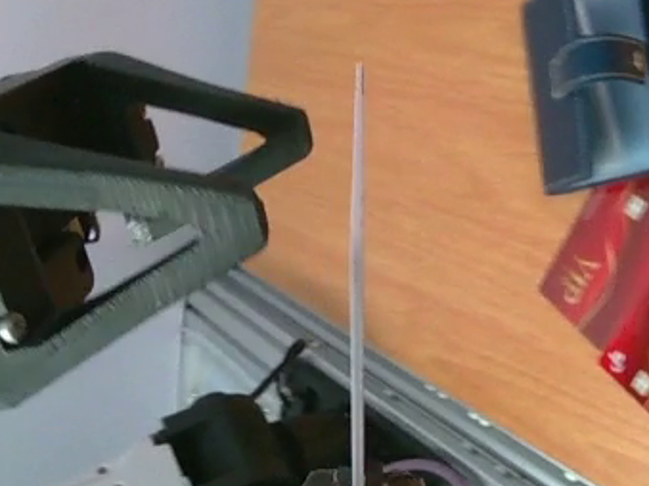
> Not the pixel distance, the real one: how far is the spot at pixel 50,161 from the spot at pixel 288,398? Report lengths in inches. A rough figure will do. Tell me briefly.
Roughly 20 inches in a straight line.
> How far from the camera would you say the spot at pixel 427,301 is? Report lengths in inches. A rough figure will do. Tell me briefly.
Around 20 inches.
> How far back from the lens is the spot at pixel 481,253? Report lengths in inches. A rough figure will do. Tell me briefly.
18 inches from the camera.
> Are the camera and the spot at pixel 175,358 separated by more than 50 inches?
no
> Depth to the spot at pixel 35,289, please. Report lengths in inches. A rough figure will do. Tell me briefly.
Approximately 7 inches.
